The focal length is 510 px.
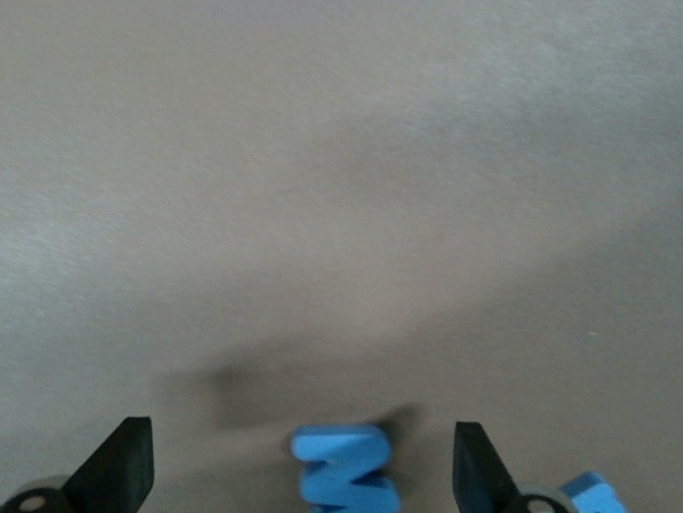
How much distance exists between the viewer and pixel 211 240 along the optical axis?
0.543ft

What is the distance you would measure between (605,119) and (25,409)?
0.216 metres

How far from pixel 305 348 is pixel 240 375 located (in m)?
0.023

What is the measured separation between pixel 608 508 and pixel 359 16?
185 millimetres

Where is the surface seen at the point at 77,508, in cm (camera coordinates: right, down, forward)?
(-5.8, 5.5, 11.1)

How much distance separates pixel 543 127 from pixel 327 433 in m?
0.124

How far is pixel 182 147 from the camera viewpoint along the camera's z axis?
162mm

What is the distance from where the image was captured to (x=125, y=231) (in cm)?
16.4

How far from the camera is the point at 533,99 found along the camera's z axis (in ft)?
0.546

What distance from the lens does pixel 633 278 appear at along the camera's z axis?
175 mm

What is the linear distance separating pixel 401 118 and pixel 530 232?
58mm

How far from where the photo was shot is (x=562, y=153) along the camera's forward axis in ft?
0.555

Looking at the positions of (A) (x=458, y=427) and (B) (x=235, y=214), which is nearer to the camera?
(A) (x=458, y=427)

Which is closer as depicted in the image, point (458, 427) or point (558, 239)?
point (458, 427)

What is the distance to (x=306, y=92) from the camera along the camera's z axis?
16.2 centimetres

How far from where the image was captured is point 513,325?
17.5 cm

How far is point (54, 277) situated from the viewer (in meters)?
0.164

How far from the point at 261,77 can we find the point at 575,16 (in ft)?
0.338

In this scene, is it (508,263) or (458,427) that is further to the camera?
(508,263)

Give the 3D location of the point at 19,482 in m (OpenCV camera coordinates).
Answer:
(-0.109, 0.076, 0.171)

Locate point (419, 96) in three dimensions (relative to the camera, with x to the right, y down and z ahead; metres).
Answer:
(0.025, -0.051, 0.164)
